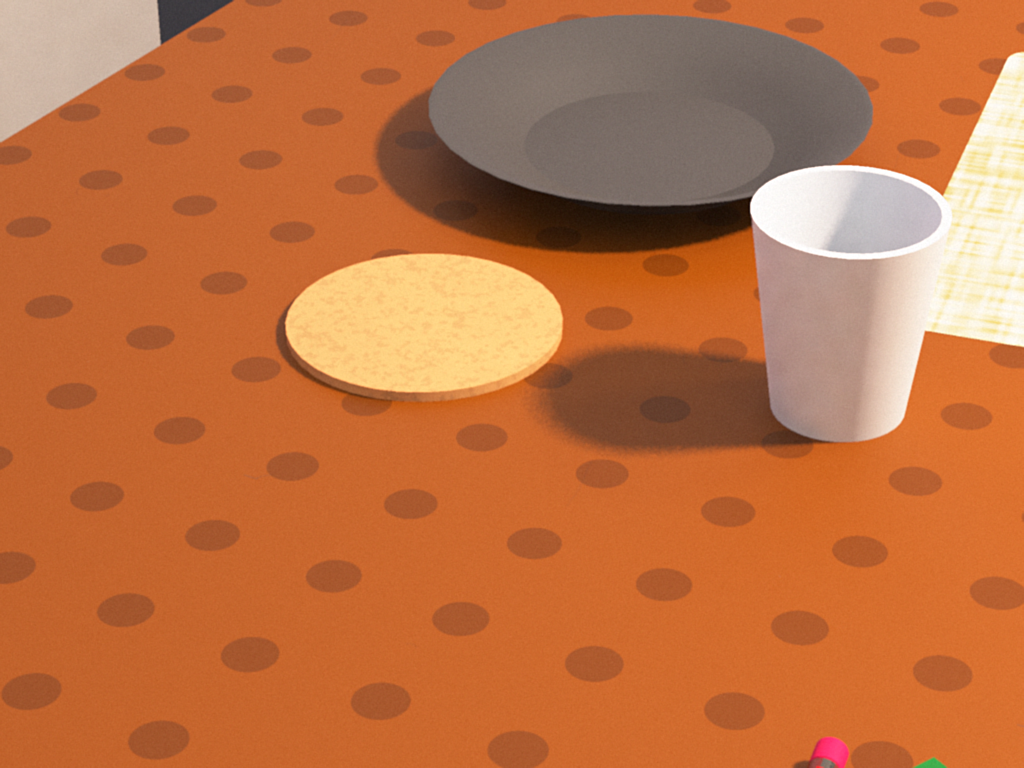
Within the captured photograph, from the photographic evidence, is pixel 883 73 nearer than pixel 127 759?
No

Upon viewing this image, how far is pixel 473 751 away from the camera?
77.2cm

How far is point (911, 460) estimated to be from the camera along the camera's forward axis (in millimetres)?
904

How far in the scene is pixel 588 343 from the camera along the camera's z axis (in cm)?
97.3

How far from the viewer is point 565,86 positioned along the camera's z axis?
1147mm

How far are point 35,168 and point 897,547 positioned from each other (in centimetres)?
42.8

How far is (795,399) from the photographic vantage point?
911 millimetres

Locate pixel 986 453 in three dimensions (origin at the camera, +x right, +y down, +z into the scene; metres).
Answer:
(0.164, 0.024, 0.908)

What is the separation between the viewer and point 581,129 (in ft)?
3.67

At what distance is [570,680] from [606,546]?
0.07 metres

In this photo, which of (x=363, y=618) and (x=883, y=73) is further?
(x=883, y=73)

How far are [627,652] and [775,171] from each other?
323 millimetres

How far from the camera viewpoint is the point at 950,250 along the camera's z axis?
103.3cm

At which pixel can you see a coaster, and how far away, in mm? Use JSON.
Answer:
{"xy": [424, 327], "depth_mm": 976}

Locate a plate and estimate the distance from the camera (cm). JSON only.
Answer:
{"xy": [649, 111], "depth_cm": 113.3}

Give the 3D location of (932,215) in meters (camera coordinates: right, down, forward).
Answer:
(0.144, -0.058, 0.903)

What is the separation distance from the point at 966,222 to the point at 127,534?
0.38 metres

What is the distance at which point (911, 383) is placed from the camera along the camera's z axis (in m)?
0.92

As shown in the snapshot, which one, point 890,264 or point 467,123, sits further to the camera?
point 467,123
